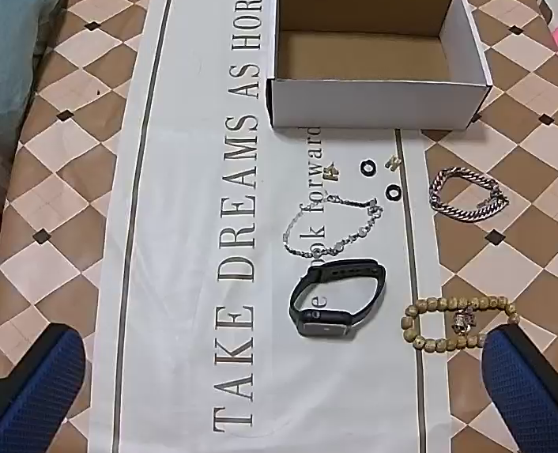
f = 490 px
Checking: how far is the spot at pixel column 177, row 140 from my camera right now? 0.414m.
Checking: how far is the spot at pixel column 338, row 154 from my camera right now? 0.408m.
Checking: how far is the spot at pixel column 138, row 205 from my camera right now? 0.393m.
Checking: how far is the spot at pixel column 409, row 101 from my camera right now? 0.372m.
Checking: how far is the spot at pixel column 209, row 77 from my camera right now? 0.438m.
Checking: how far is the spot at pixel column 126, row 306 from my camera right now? 0.363m.
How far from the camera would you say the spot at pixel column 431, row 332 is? 0.353m.
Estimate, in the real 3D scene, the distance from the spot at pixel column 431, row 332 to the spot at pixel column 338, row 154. 0.167m.
